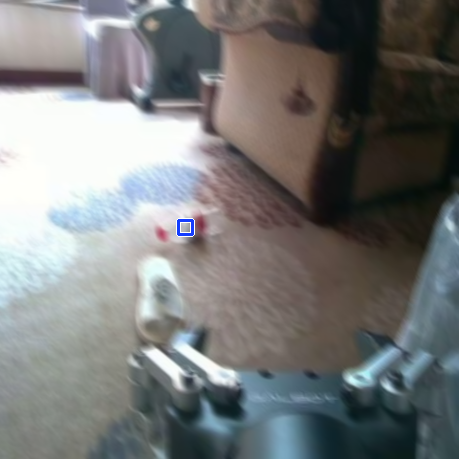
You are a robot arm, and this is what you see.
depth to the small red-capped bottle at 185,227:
97.0 cm
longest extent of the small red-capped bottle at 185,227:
20.6 cm
